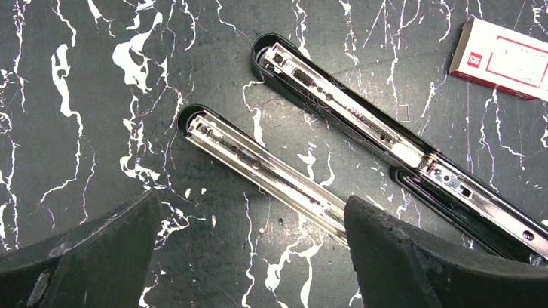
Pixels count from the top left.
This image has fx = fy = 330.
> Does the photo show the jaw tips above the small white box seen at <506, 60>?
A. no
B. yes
A
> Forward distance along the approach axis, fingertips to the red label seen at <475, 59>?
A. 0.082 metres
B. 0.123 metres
B
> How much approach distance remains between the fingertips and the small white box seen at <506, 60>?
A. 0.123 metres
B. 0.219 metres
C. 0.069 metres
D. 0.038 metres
A
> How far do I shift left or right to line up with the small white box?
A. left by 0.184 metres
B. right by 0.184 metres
B
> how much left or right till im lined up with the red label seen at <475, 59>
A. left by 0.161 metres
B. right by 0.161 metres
B
